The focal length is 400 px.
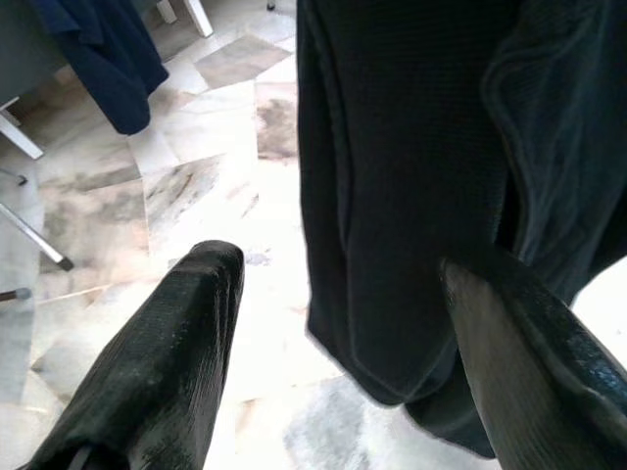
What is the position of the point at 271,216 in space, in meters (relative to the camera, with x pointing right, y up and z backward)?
(-0.111, 0.043, -0.945)

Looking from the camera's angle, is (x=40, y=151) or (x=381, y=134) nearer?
(x=381, y=134)

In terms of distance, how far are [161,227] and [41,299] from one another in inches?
13.02

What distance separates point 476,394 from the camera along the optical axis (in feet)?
0.263

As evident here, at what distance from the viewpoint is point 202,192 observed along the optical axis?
1.031 m

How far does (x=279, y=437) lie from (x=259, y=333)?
0.197 meters

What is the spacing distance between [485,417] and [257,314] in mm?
774

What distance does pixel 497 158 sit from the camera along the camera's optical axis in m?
0.086

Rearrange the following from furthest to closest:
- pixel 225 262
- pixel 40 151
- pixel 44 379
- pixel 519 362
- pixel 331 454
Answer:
pixel 40 151
pixel 44 379
pixel 331 454
pixel 225 262
pixel 519 362

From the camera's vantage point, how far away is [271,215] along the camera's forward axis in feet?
3.108

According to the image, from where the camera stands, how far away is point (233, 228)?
95.0cm

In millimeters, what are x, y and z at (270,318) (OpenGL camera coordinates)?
(-98, -173, -813)

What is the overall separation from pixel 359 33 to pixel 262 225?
2.820 ft

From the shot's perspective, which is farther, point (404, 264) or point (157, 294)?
point (404, 264)

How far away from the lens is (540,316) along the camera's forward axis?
64 mm

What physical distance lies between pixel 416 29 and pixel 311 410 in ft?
2.378

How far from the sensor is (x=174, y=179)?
107.9cm

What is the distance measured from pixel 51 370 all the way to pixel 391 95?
102.0 centimetres

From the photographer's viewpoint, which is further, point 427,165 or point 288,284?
point 288,284

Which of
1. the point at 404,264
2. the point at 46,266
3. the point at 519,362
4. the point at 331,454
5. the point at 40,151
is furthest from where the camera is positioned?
the point at 40,151

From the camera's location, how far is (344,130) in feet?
0.367

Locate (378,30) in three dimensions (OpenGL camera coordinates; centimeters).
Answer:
(1.3, 4.5, -8.7)

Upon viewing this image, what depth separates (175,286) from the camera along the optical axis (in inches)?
2.78
